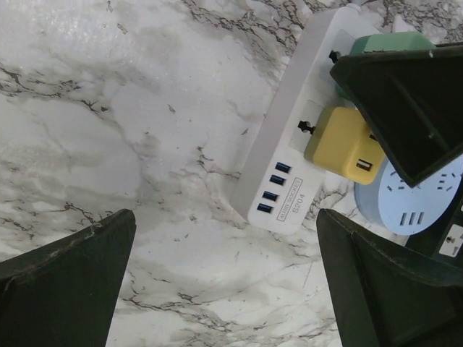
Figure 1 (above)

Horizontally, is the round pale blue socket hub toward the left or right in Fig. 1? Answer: Right.
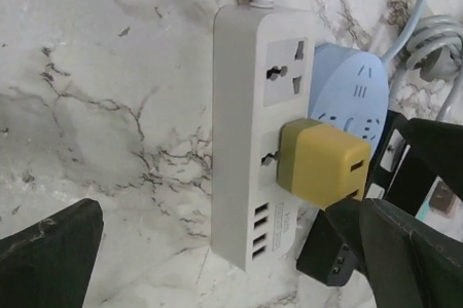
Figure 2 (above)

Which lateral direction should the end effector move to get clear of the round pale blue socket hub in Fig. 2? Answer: Left.
